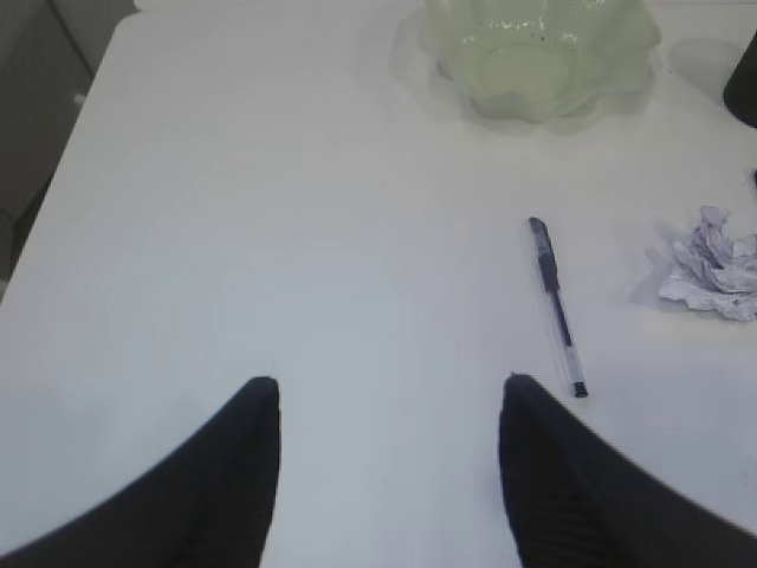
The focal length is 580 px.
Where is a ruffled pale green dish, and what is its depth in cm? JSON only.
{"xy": [532, 59], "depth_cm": 59.7}
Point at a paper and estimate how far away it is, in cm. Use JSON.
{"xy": [713, 277], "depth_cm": 41.8}
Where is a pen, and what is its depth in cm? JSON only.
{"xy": [548, 265], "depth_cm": 45.2}
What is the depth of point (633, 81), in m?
0.510
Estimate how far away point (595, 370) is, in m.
0.411
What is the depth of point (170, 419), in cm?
40.2
